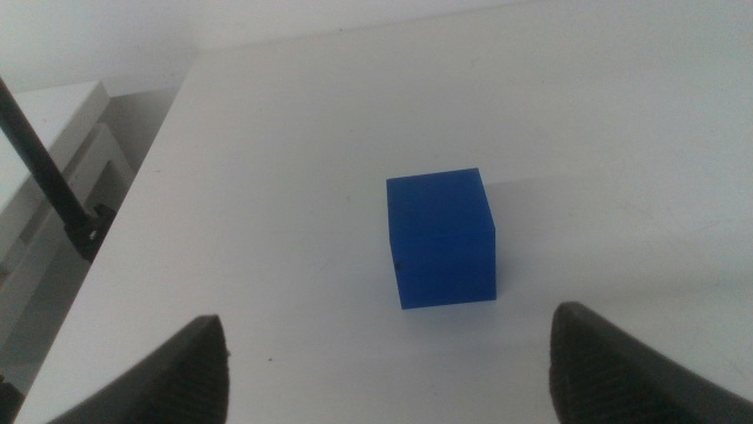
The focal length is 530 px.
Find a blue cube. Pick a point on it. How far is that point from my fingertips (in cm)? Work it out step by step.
Where the fingertips would meet: at (393, 351), depth: about 11.9 cm
Blue cube: at (438, 205), depth: about 24.7 cm
Forward = object depth - fingertip depth = 24.7 - 11.9 = 12.8 cm
Right of the fingertips: about 2.5 cm
Down from the fingertips: about -3.4 cm
Total distance = sqrt(forward^2 + right^2 + down^2) = sqrt(12.8^2 + 2.5^2 + (-3.4)^2) = 13.5 cm
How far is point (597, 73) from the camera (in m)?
0.427
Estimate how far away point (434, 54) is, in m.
0.498
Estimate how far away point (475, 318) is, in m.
0.258
